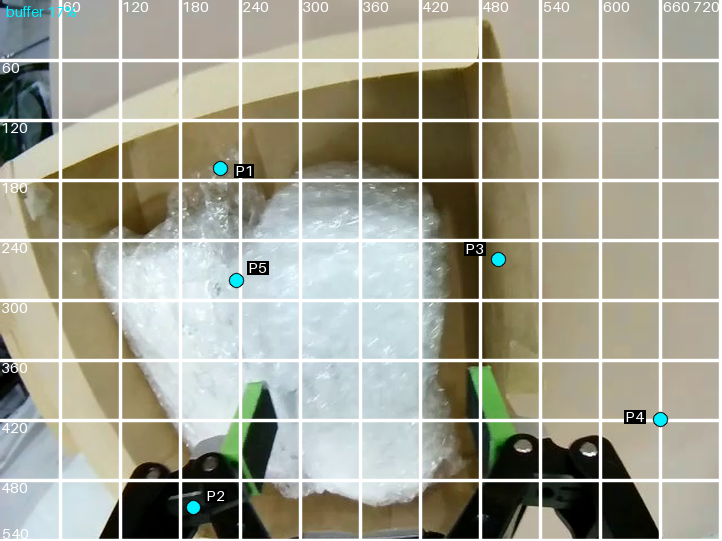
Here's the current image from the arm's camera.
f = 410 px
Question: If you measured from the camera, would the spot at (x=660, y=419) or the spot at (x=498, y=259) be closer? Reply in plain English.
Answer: That's the spot at (x=498, y=259).

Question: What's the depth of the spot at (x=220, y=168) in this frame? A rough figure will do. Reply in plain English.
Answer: 16 cm or so.

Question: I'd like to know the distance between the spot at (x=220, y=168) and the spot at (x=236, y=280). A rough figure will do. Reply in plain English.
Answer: Around 5 cm, point to point.

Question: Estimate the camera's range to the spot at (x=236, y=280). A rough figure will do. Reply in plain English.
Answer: The depth is 17 cm.

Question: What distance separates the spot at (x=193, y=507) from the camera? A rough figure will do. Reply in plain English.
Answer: 9 cm.

